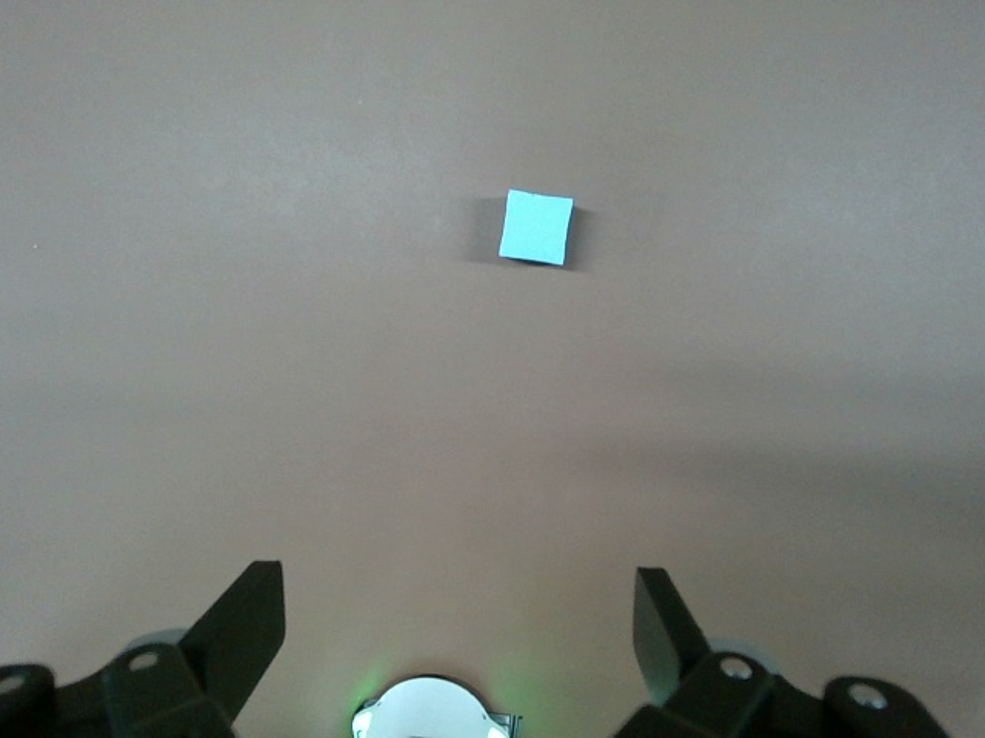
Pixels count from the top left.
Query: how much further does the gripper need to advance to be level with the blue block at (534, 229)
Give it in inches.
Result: Around 15.3in forward.
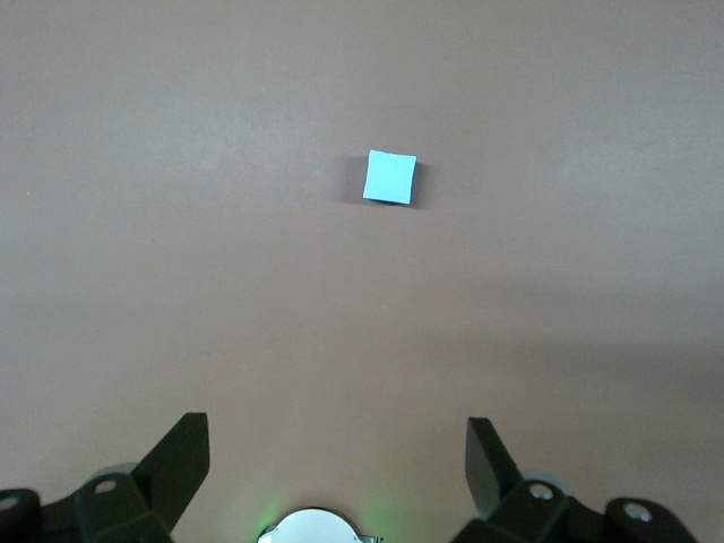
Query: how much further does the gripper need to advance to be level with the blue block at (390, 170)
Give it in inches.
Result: Around 15.7in forward.
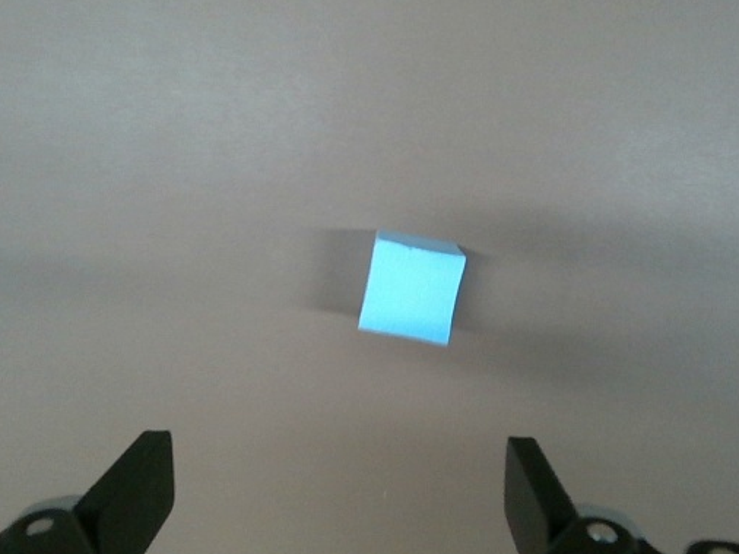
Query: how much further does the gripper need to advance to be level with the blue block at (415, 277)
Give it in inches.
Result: Around 8.0in forward.
